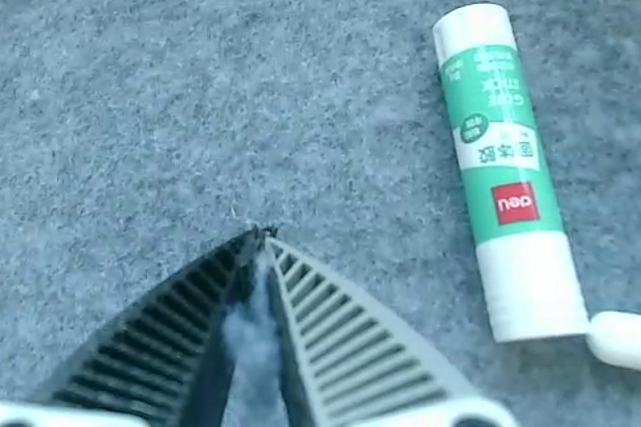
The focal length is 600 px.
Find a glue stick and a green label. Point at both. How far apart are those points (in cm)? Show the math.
Glue stick: at (533, 291), depth ≈ 12.7 cm
Green label: at (511, 199), depth ≈ 13.3 cm
Gap across the image ≈ 1.9 cm
Depth gap = 13.3 − 12.7 = 0.6 cm
Distance = √(gap across the image² + depth gap²) = √(1.9² + 0.6²) = 2.0 cm
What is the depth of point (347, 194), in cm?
16.7
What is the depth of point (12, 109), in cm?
23.1
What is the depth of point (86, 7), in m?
0.233
